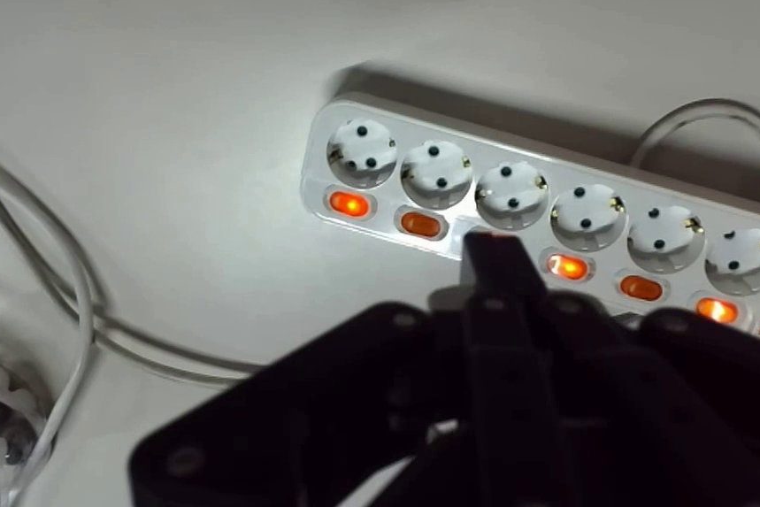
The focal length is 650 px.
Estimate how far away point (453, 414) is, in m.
0.13
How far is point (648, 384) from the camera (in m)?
0.10
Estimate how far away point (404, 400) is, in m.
0.12
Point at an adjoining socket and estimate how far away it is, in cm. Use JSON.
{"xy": [361, 143], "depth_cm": 36.5}
